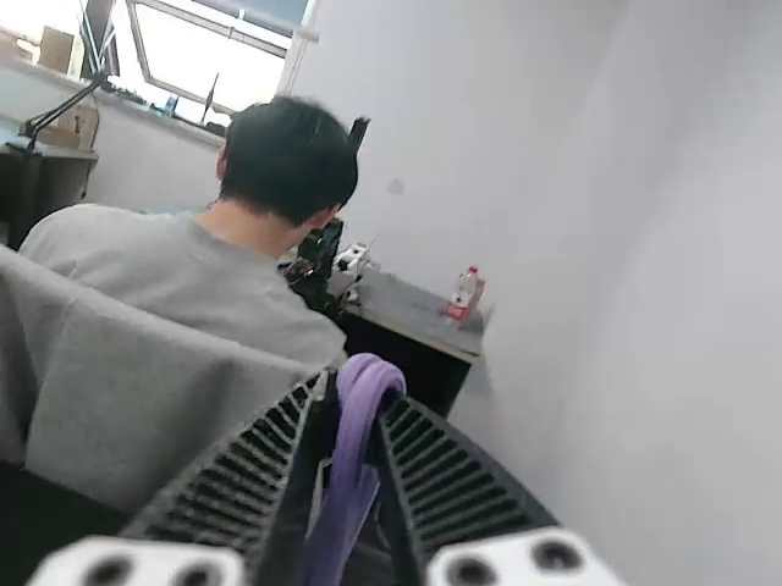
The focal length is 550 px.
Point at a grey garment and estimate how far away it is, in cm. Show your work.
Pixel: (161, 265)
Edge pixels: (47, 217), (334, 325)
Size in the image = √((334 - 47)² + (325 - 217)²) = 307 px
Real size ≈ 40.7 cm
Depth = focal length · real size / size in the image = 550 · 40.7 / 307 = 72.9 cm
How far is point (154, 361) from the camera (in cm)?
61.1
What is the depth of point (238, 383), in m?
0.62
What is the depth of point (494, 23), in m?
1.93
